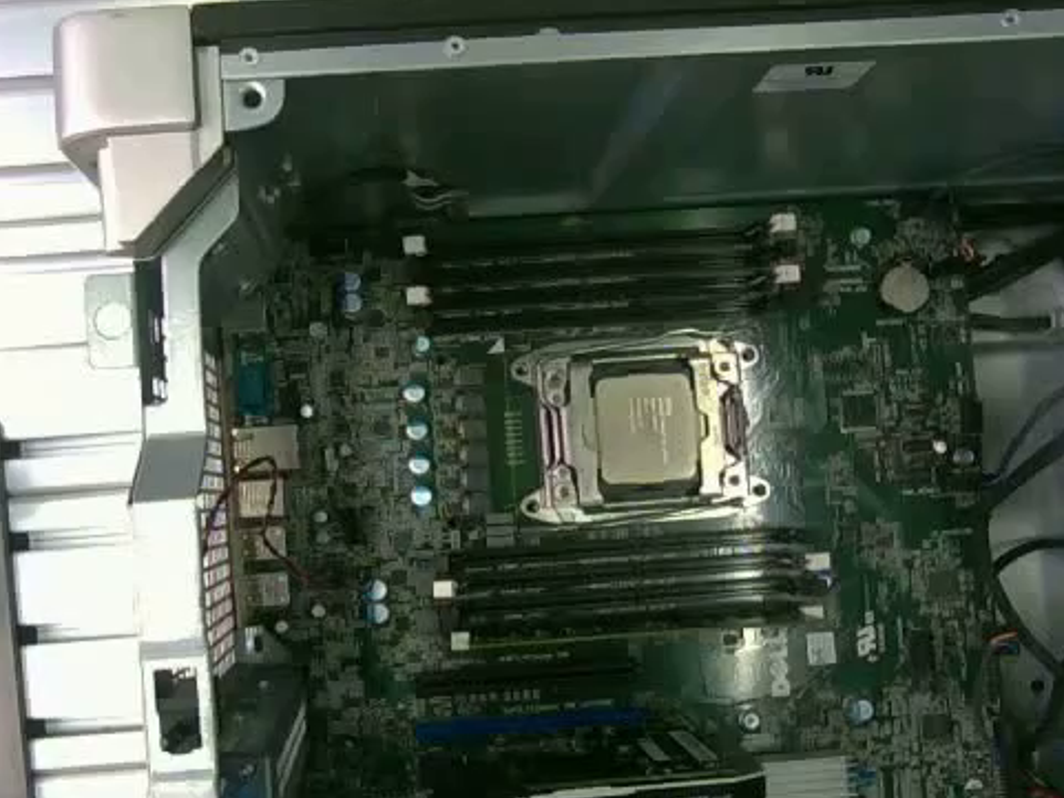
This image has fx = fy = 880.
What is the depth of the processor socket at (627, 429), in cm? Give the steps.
Physical span ≈ 8.4 cm
Endpoints: (540, 435), (745, 422)
Span in pixels = √((745 − 540)² + (435 − 422)²) = 205 px
Depth = focal length × physical span / span in pixels = 880 × 8.4 / 205 = 36.1 cm
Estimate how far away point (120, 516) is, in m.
0.37
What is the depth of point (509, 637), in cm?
35.4
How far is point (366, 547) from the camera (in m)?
0.36
